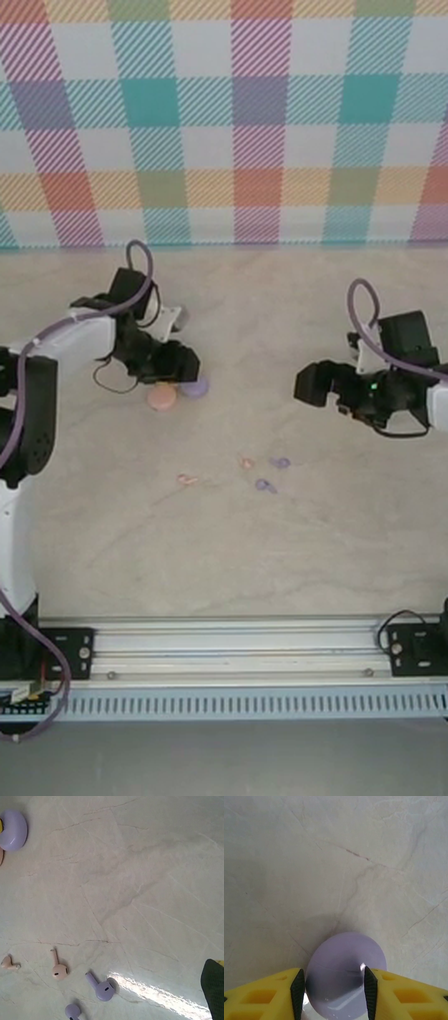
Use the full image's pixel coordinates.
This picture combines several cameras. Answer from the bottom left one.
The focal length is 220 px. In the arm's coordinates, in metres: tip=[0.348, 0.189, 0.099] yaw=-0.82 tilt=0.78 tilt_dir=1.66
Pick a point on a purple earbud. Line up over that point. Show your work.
Purple earbud: pixel (101, 989)
Where the gripper would land: (167, 935)
Offset right in the image ≈ -0.055 m
Offset up in the image ≈ -0.054 m
Image right, in the arm's axes = (cos(yaw), sin(yaw)) = (cos(-0.82), sin(-0.82)) = (0.682, -0.731)
Image up, in the arm's axes = (-sin(yaw), cos(yaw)) = (0.731, 0.682)
Move = offset right × image right + offset up × image up = -0.055 × (0.682, -0.731) + (-0.054) × (0.731, 0.682) = (-0.077, 0.003) m
Target = tip + move = (0.348, 0.189) + (-0.077, 0.003) = (0.271, 0.192) m
Length of the move = √((-0.077)² + 0.003²) = 0.077 m
Lined up before moving (within 0.02 m)? 0.077 ≥ 0.02, so no
